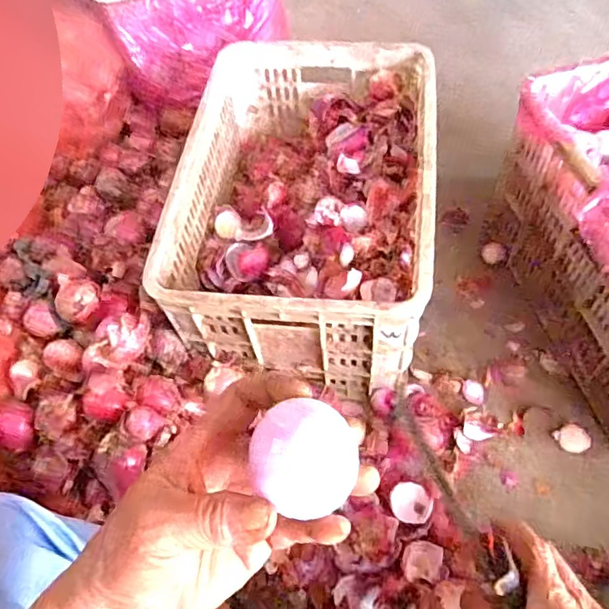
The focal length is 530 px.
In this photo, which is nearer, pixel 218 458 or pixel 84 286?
pixel 218 458

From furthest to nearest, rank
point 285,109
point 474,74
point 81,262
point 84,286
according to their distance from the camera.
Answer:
point 474,74 → point 285,109 → point 81,262 → point 84,286

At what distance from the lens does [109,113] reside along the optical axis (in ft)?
3.783

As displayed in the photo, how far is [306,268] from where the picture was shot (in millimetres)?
785

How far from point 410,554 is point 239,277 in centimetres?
45.6

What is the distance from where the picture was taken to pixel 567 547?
2.441 feet

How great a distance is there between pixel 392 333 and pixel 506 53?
1289 mm

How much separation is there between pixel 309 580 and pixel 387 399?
0.282 m

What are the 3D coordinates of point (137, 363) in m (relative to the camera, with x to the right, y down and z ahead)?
(-0.254, 0.090, 0.814)

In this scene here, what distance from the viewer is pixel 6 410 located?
72.0 centimetres

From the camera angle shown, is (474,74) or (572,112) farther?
(474,74)

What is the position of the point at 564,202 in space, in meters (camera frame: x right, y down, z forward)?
(0.388, -0.152, 0.795)

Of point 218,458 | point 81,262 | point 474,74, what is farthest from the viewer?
point 474,74

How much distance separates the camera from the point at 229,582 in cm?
27.9

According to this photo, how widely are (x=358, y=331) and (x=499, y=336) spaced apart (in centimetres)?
34.9

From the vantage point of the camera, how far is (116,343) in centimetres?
73.7

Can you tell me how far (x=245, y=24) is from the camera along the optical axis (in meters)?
1.149

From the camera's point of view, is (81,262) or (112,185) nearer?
(81,262)

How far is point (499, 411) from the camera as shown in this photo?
0.855 meters

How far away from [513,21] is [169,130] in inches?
41.71

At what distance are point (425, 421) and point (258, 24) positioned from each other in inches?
35.28

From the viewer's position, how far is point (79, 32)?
1.073 m

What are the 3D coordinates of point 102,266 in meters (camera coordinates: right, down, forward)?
(-0.334, -0.063, 0.883)
